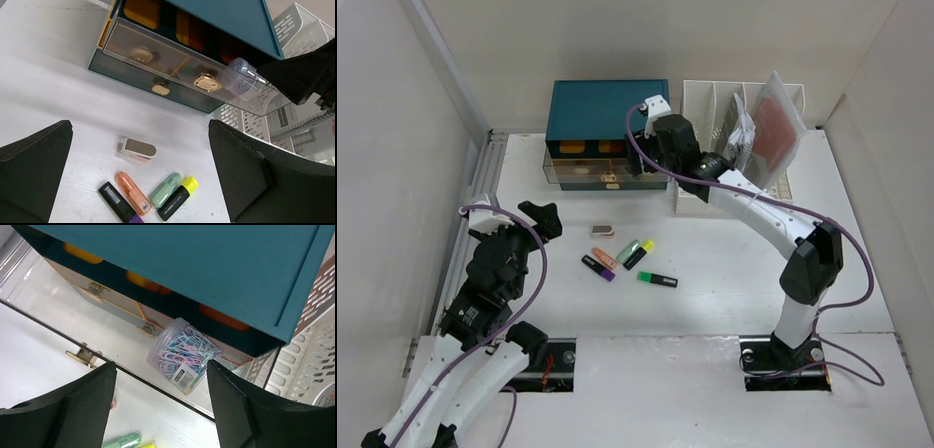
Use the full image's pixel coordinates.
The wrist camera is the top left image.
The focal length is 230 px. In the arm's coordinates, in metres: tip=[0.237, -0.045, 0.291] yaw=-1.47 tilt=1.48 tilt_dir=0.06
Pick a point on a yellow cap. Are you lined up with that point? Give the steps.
Yellow cap: pixel (190, 184)
Where the gripper would land if lowered straight down: (65, 199)
Error right in the image ≈ 0.235 m
Error up in the image ≈ 0.044 m
Image right, in the arm's axes = (cos(yaw), sin(yaw)) = (cos(-1.47), sin(-1.47)) = (0.101, -0.995)
Image up, in the arm's axes = (-sin(yaw), cos(yaw)) = (0.995, 0.101)
Move = error right · image right + error up · image up = 0.235 · (0.101, -0.995) + 0.044 · (0.995, 0.101) = (0.068, -0.229) m
New position = tip + move = (0.237, -0.045) + (0.068, -0.229) = (0.305, -0.274) m
Distance to move = √(0.068² + (-0.229)²) = 0.239 m
Lined up (within 0.02 m)? 0.239 ≥ 0.02, so no
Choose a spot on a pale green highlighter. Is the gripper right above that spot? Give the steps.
Pale green highlighter: pixel (165, 189)
Where the gripper would land if lowered straight down: (65, 199)
Error right in the image ≈ 0.177 m
Error up in the image ≈ 0.029 m
Image right, in the arm's axes = (cos(yaw), sin(yaw)) = (cos(-1.47), sin(-1.47)) = (0.101, -0.995)
Image up, in the arm's axes = (-sin(yaw), cos(yaw)) = (0.995, 0.101)
Move = error right · image right + error up · image up = 0.177 · (0.101, -0.995) + 0.029 · (0.995, 0.101) = (0.047, -0.173) m
New position = tip + move = (0.237, -0.045) + (0.047, -0.173) = (0.284, -0.218) m
Distance to move = √(0.047² + (-0.173)²) = 0.179 m
Lined up (within 0.02 m)? 0.179 ≥ 0.02, so no
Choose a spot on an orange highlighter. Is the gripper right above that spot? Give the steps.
Orange highlighter: pixel (133, 192)
Where the gripper would land if lowered straight down: (65, 199)
Error right in the image ≈ 0.111 m
Error up in the image ≈ 0.018 m
Image right, in the arm's axes = (cos(yaw), sin(yaw)) = (cos(-1.47), sin(-1.47)) = (0.101, -0.995)
Image up, in the arm's axes = (-sin(yaw), cos(yaw)) = (0.995, 0.101)
Move = error right · image right + error up · image up = 0.111 · (0.101, -0.995) + 0.018 · (0.995, 0.101) = (0.029, -0.109) m
New position = tip + move = (0.237, -0.045) + (0.029, -0.109) = (0.266, -0.154) m
Distance to move = √(0.029² + (-0.109)²) = 0.113 m
Lined up (within 0.02 m)? 0.113 ≥ 0.02, so no
